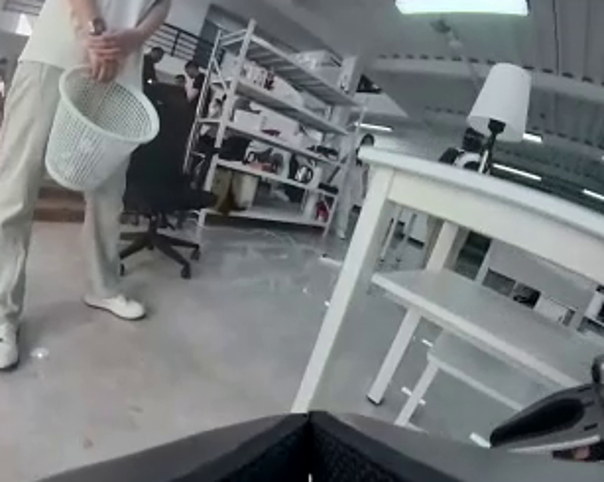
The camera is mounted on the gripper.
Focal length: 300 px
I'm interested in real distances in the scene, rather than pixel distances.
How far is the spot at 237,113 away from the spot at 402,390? 307 centimeters
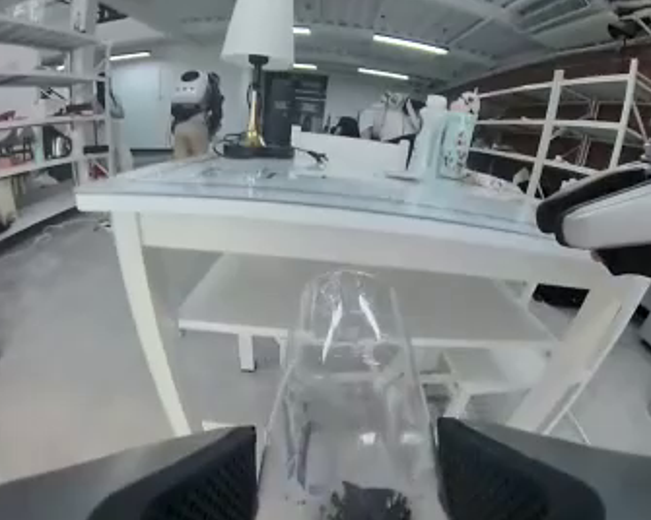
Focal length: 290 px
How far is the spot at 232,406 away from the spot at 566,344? 96 centimeters
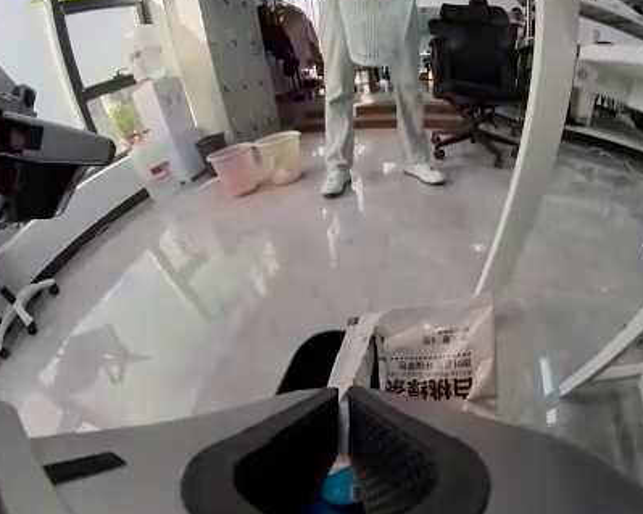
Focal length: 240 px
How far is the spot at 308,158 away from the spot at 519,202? 167 centimeters
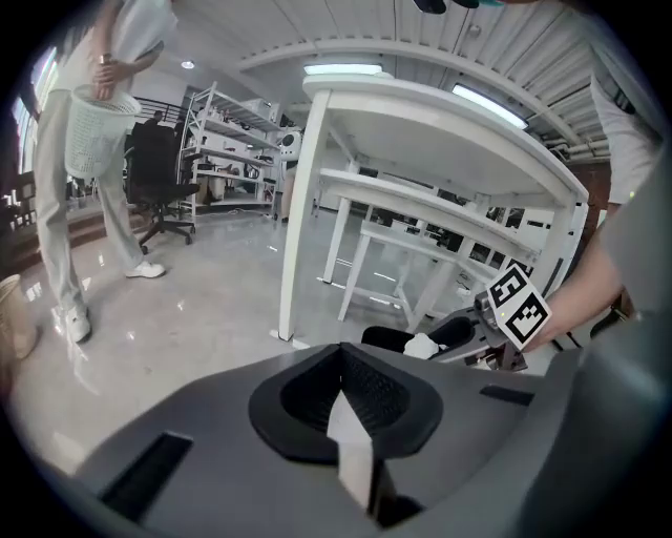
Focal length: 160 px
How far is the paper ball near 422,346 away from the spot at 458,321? 8 centimeters
